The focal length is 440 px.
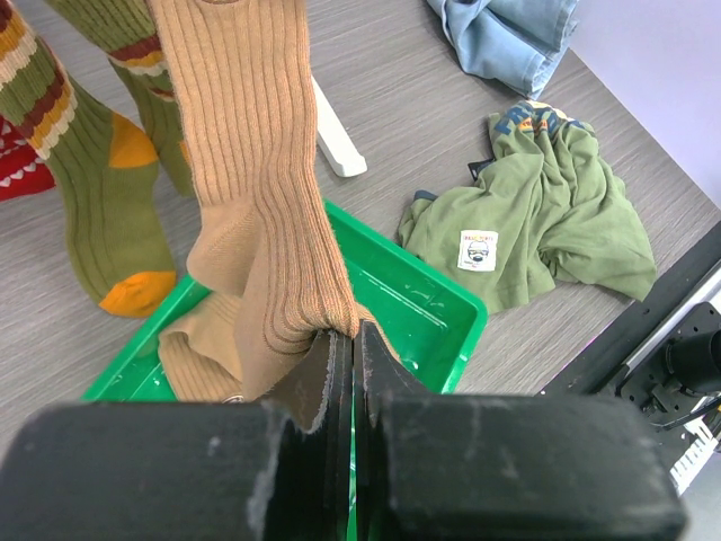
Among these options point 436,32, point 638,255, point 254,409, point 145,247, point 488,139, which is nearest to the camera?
point 254,409

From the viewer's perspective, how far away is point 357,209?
19.61 inches

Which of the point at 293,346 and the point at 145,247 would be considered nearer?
the point at 293,346

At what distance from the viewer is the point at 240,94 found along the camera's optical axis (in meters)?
0.177

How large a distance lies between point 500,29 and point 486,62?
0.054 meters

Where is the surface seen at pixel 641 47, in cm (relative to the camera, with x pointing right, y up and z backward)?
(41.5, 33.3, -64.8)

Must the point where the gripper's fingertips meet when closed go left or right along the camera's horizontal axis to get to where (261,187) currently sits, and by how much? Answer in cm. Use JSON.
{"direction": "left", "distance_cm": 3.6}

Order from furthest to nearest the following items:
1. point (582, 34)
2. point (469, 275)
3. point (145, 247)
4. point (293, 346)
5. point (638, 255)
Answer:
point (582, 34), point (638, 255), point (469, 275), point (145, 247), point (293, 346)

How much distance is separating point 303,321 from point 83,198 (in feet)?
0.906

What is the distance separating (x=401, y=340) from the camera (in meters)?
0.449

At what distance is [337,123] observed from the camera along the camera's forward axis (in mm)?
507

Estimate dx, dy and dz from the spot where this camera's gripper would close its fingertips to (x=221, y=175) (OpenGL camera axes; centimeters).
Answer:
(-5.5, 5.9, -3.4)

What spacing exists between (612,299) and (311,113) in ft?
1.603

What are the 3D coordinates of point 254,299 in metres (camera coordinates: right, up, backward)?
(-0.038, -0.009, -0.158)

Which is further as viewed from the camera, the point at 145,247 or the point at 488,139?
the point at 488,139

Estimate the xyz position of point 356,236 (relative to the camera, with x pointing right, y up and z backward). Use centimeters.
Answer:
(-0.5, 3.5, -42.5)

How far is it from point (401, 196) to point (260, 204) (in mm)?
361

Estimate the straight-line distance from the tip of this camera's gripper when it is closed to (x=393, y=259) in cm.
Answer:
28.0

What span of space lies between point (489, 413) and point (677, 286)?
67.1cm

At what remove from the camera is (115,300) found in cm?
38.2

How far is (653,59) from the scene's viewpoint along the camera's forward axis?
25.30 inches

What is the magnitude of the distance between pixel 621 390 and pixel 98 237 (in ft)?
1.766

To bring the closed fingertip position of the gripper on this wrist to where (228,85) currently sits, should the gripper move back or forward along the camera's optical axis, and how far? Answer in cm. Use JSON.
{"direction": "forward", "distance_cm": 2.7}

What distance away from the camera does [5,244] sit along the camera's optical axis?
402 millimetres

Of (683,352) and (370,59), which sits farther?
(370,59)

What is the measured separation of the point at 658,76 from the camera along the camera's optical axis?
25.45 inches

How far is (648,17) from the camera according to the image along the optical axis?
62.5 cm
